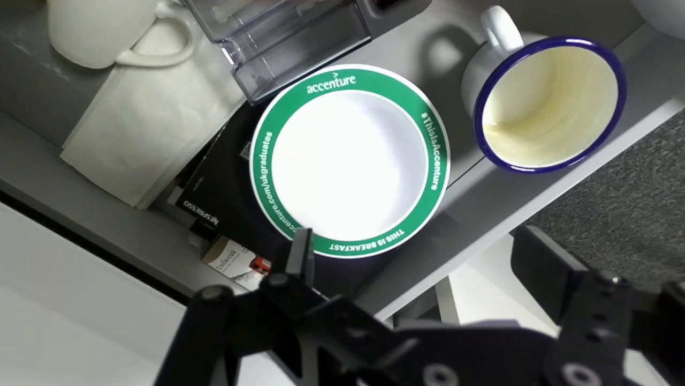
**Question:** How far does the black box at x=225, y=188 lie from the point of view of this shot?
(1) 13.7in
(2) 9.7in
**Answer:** (1)

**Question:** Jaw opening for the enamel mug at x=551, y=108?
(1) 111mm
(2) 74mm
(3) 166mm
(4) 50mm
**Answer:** (1)

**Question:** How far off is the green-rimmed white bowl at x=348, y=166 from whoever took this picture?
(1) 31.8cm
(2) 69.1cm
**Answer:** (1)

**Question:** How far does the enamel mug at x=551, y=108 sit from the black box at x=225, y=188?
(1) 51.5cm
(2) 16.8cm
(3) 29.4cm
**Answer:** (3)

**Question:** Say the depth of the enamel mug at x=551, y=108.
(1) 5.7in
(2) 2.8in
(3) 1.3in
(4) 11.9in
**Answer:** (4)

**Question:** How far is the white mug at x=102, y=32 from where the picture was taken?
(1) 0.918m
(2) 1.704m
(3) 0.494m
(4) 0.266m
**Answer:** (4)

